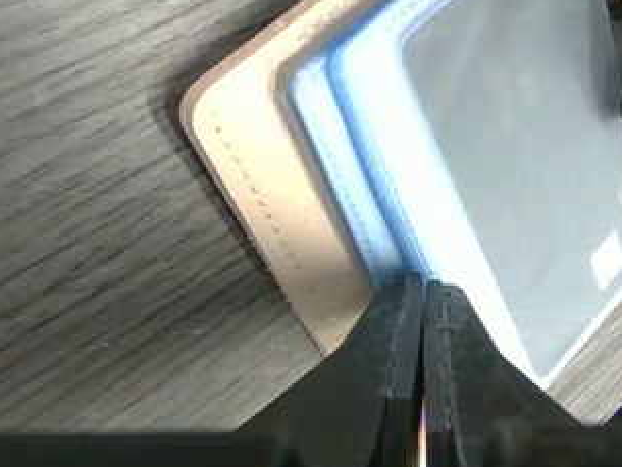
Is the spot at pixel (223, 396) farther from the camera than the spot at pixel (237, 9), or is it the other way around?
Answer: the spot at pixel (223, 396)
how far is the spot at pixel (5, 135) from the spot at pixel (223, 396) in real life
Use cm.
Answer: 5.5 cm
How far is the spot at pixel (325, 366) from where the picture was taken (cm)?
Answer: 10.3 cm
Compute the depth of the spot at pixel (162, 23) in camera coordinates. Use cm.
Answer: 11.4 cm
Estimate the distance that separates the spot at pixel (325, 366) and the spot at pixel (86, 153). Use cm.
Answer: 4.1 cm
